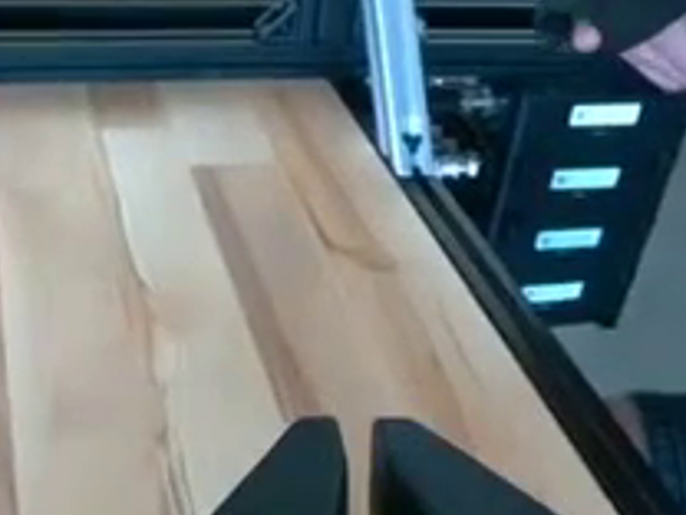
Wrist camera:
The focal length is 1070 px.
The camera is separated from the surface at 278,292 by 42.2 cm.
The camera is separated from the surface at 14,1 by 58.4 cm.
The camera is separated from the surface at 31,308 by 39.1 cm.
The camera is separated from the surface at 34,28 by 57.1 cm.
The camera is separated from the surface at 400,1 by 53.2 cm.
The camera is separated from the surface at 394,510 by 9.1 cm.
